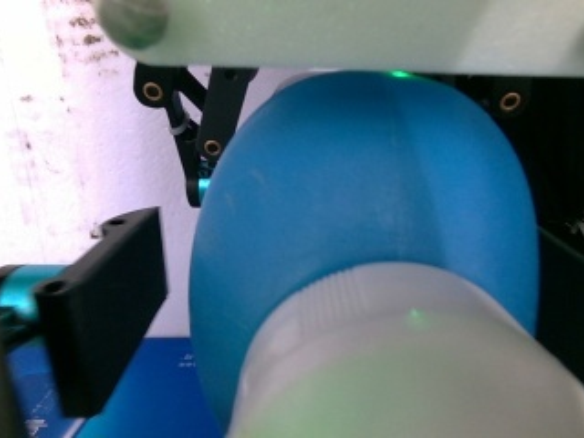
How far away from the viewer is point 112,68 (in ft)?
0.856

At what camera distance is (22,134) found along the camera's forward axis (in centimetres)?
26.9

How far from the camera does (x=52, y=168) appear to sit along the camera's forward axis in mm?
276

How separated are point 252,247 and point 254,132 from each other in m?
0.024

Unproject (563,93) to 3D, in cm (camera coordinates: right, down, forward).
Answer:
(20.5, -9.5, 29.8)

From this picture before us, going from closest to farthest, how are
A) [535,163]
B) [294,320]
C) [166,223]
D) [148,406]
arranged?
[294,320] → [148,406] → [166,223] → [535,163]

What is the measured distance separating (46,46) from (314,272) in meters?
0.278

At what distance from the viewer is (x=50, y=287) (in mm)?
74

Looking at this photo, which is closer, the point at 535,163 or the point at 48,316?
the point at 48,316

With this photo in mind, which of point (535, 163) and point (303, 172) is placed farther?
point (535, 163)

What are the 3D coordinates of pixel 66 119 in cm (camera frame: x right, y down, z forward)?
(-15.4, -6.8, 26.8)

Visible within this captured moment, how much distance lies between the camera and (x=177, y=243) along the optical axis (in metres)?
0.294

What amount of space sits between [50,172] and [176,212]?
0.092m

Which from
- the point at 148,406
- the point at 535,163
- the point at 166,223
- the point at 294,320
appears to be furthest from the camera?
the point at 535,163

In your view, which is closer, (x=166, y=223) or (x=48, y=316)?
(x=48, y=316)

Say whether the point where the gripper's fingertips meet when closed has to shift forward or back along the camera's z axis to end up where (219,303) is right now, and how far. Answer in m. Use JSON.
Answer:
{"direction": "back", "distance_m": 0.036}

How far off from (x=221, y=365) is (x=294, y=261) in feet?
0.086

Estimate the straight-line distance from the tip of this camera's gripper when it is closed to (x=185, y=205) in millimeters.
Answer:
196

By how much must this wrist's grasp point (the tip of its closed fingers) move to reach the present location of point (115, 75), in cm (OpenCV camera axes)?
(-12.8, -10.2, 15.0)

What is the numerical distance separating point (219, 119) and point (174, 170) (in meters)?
0.145

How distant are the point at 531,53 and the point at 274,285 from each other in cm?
5.3

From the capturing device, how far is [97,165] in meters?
0.277

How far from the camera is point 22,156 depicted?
27.3 centimetres

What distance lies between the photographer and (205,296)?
79mm

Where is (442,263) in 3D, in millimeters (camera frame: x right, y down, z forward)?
(26, 8, 69)

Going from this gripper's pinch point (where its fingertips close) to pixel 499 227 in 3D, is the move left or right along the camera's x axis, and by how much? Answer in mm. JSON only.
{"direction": "right", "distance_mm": 29}

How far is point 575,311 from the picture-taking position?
0.079 meters
